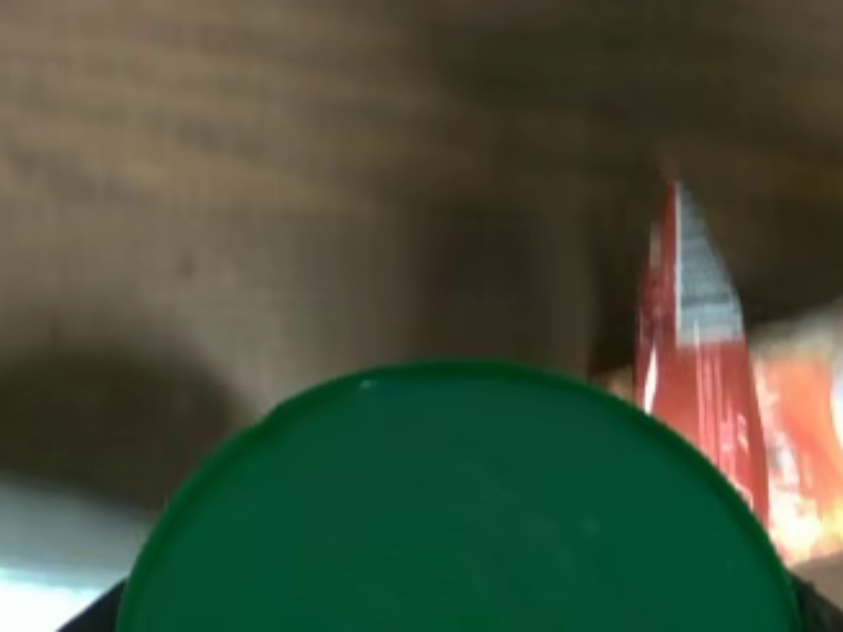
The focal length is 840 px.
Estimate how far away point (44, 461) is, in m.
0.214
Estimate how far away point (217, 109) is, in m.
0.227
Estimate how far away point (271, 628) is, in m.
0.073
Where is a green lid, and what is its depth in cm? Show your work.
Position in the image: (456, 623)
Opposite edges: (127, 590), (790, 590)
Size in pixels = 790 - 127 = 663 px
Real size ~ 6.1 cm
Depth = focal length * real size / size in pixels = 840 * 6.1 / 663 = 7.7 cm
